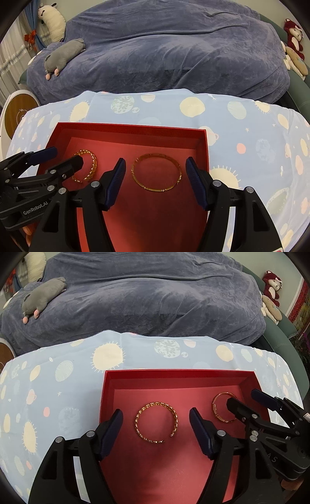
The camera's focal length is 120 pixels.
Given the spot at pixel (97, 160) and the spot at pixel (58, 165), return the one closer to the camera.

The spot at pixel (58, 165).

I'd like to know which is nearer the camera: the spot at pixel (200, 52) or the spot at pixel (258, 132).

The spot at pixel (258, 132).

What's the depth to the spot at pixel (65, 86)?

~644 mm.

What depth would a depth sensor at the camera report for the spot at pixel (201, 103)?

~211 mm.

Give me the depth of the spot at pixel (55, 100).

~722 mm.

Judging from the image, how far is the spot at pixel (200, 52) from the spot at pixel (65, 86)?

~908 mm.

